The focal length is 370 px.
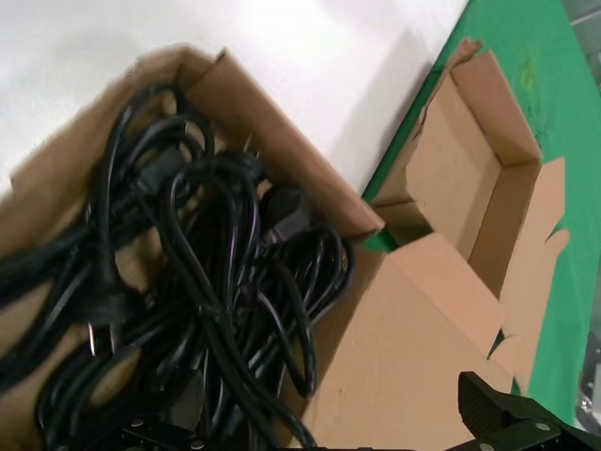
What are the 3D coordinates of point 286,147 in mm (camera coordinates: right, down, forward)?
(-11, -57, 262)

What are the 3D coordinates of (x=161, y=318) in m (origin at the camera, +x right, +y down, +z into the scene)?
(-0.082, 0.053, 0.213)

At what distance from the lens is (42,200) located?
181mm

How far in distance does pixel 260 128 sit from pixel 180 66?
6.3 cm

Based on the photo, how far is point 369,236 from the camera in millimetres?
309

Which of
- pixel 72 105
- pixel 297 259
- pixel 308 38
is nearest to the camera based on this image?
pixel 72 105

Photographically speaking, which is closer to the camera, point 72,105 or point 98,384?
point 98,384

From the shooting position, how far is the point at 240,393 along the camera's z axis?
20.3 centimetres

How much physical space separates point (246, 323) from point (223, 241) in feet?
0.190

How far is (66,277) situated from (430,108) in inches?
15.79

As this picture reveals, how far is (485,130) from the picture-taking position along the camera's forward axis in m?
0.496

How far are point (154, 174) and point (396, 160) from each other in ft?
0.759

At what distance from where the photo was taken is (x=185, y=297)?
221 mm

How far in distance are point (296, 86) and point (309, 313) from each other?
0.196m

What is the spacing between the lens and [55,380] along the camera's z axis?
0.192 metres

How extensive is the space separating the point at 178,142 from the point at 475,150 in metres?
0.401

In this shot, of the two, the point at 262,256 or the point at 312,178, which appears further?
the point at 312,178

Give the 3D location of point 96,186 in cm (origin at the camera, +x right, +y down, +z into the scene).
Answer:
(-11.3, -2.3, 20.0)

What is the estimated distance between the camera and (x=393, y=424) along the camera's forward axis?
0.295m

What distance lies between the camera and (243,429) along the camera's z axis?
222 millimetres

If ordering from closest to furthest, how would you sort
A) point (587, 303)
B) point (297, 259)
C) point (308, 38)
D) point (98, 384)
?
point (98, 384), point (297, 259), point (308, 38), point (587, 303)

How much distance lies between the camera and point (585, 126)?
76.4cm
